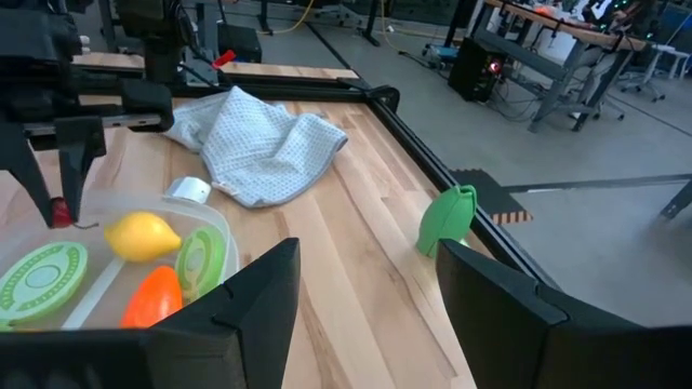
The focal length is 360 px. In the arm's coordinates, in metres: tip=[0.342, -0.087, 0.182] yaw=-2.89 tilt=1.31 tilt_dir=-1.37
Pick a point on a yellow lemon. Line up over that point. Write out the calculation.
Yellow lemon: pixel (141, 237)
Going straight down, the gripper lands: below the image
Gap right in the image ≈ -0.157 m
Gap up in the image ≈ 0.141 m
Image right, in the arm's axes = (cos(yaw), sin(yaw)) = (cos(-2.89), sin(-2.89)) = (-0.969, -0.249)
Image up, in the arm's axes = (-sin(yaw), cos(yaw)) = (0.249, -0.969)
Move = gap right * image right + gap up * image up = -0.157 * (-0.969, -0.249) + 0.141 * (0.249, -0.969) = (0.187, -0.098) m
New position = tip + move = (0.342, -0.087) + (0.187, -0.098) = (0.529, -0.185) m
Length of the move = sqrt(0.187^2 + (-0.098)^2) = 0.211 m
Already lined up (within 0.02 m)? 0.211 >= 0.02, so no
